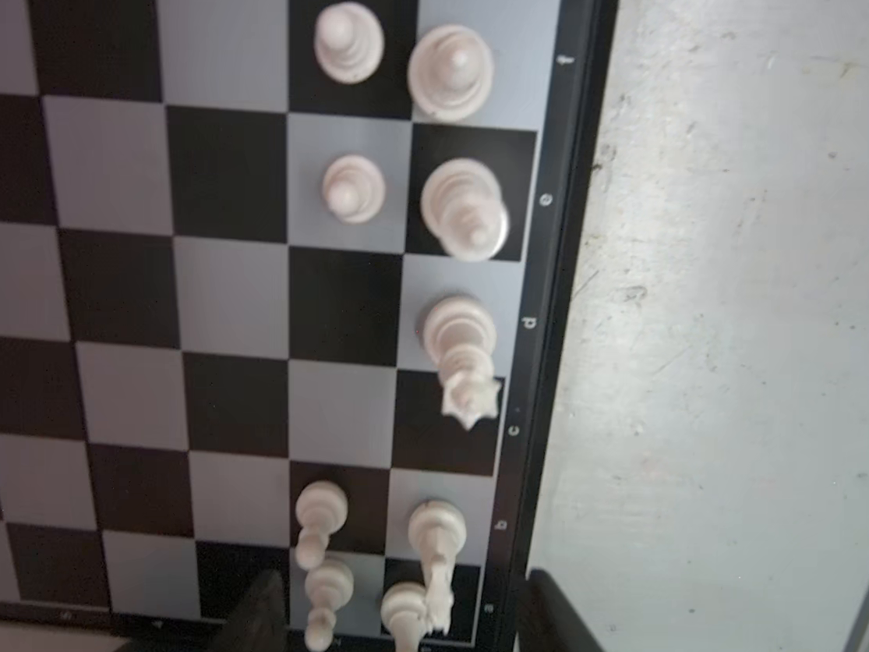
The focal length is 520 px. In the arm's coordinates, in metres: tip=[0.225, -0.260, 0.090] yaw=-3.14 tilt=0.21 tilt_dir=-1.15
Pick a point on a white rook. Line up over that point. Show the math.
White rook: pixel (401, 619)
Where the gripper would land: (409, 430)
Gap right in the image ~ -0.001 m
Gap up in the image ~ -0.059 m
Image right, in the arm's axes = (cos(yaw), sin(yaw)) = (cos(-3.14), sin(-3.14)) = (-1.000, -0.002)
Image up, in the arm's axes = (-sin(yaw), cos(yaw)) = (0.002, -1.000)
Move = gap right * image right + gap up * image up = -0.001 * (-1.000, -0.002) + (-0.059) * (0.002, -1.000) = (0.001, 0.059) m
Goal = tip + move = (0.225, -0.260) + (0.001, 0.059) = (0.226, -0.201) m
Length of the move = sqrt(0.001**2 + 0.059**2) = 0.059 m
Lined up before the move (within 0.02 m)? 0.059 >= 0.02, so no
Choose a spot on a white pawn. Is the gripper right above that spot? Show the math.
White pawn: pixel (327, 590)
Where the gripper would land: (409, 430)
Gap right in the image ~ -0.025 m
Gap up in the image ~ -0.049 m
Image right, in the arm's axes = (cos(yaw), sin(yaw)) = (cos(-3.14), sin(-3.14)) = (-1.000, -0.002)
Image up, in the arm's axes = (-sin(yaw), cos(yaw)) = (0.002, -1.000)
Move = gap right * image right + gap up * image up = -0.025 * (-1.000, -0.002) + (-0.049) * (0.002, -1.000) = (0.025, 0.049) m
Goal = tip + move = (0.225, -0.260) + (0.025, 0.049) = (0.250, -0.211) m
Length of the move = sqrt(0.025**2 + 0.049**2) = 0.055 m
Lined up (within 0.02 m)? 0.055 >= 0.02, so no
